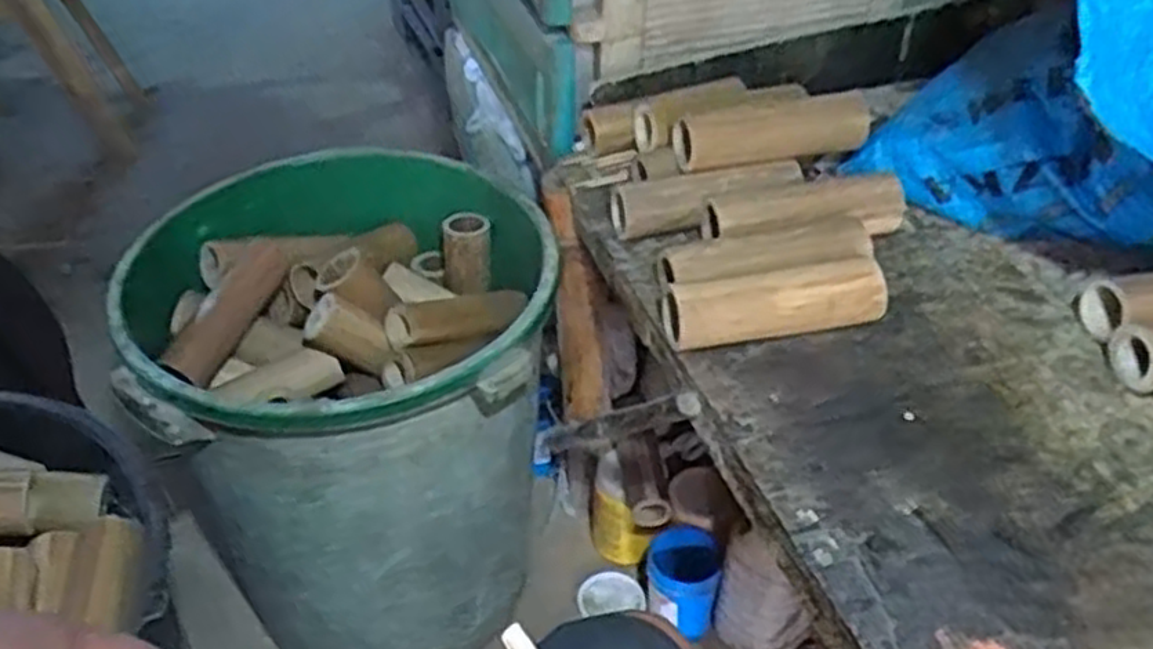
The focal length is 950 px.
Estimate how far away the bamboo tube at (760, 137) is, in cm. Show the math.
Edges: (672, 146), (871, 117)
Real size ≈ 19.9 cm
Size in the image = √((871 - 672)² + (146 - 117)²) = 201 px
Depth = focal length · real size / size in the image = 950 · 19.9 / 201 = 94.1 cm
